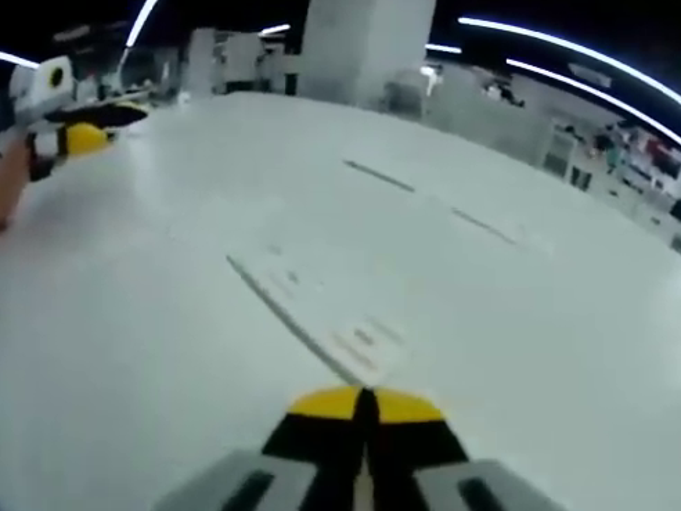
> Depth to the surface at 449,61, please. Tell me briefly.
The surface at 449,61 sits 3.899 metres from the camera.
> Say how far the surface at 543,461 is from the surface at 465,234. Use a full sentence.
The direct distance between the surface at 543,461 and the surface at 465,234 works out to 0.202 metres.
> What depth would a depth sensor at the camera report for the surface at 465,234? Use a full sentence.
The surface at 465,234 has a depth from the camera of 0.247 metres.
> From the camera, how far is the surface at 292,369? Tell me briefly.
The surface at 292,369 sits 0.125 metres from the camera.
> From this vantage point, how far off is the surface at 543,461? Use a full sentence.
Relative to the camera, the surface at 543,461 sits at a depth of 0.082 metres.
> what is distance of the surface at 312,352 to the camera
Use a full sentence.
The camera sees the surface at 312,352 at a depth of 0.134 metres.
